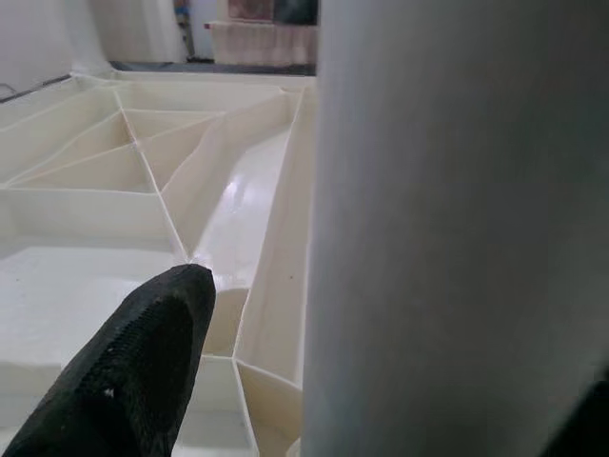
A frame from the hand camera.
Q1. Quick one: depth of the spot at (34, 256)? Answer in cm. Digits only.
A1. 24

Q2. Quick one: depth of the spot at (505, 253)? Answer in cm. Digits only.
A2. 5

Q3. Quick one: depth of the spot at (439, 270)? Answer in cm. Digits only.
A3. 5

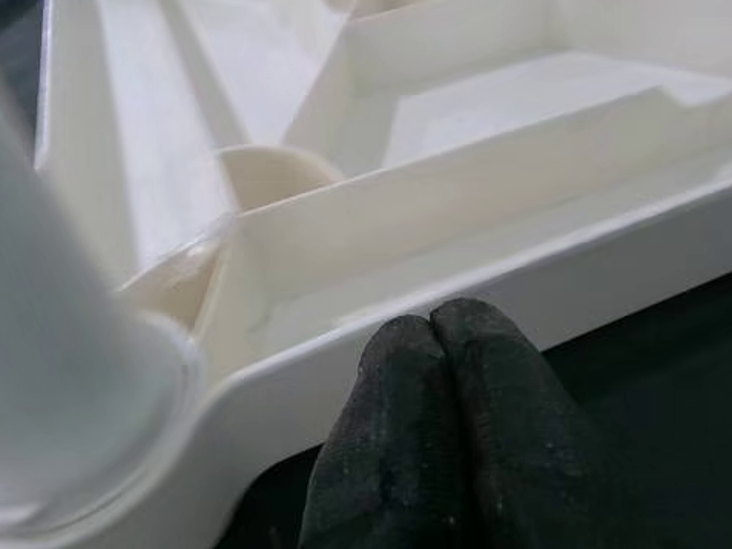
Q4. Quick one: depth of the spot at (51, 381)? Answer in cm. Digits only.
A4. 9

Q5. Quick one: depth of the spot at (323, 465)? Answer in cm. Digits only.
A5. 7

Q6. Quick one: depth of the spot at (413, 161)? Answer in cm. Digits only.
A6. 15

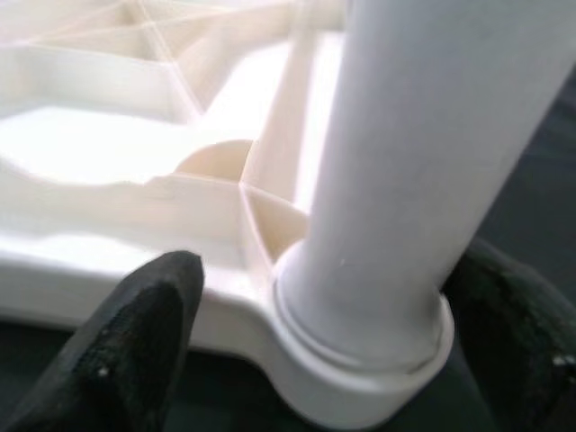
Q7. Quick one: depth of the spot at (425, 224)? Answer in cm. Digits only.
A7. 6

Q8. Quick one: depth of the spot at (256, 398)? Answer in cm. Digits only.
A8. 11

Q9. Quick one: depth of the spot at (446, 277)? Answer in cm. Digits only.
A9. 8

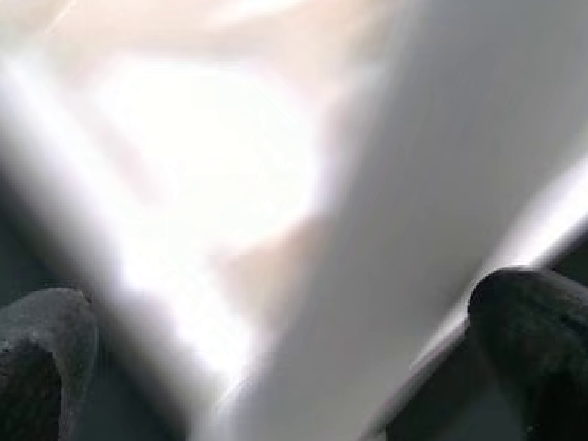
Q10. Quick one: depth of the spot at (506, 375)? Answer in cm. Digits only.
A10. 9

Q11. Quick one: depth of the spot at (393, 273)? Answer in cm. Digits only.
A11. 10

Q12. Quick one: depth of the spot at (546, 379)? Answer in cm. Digits only.
A12. 8

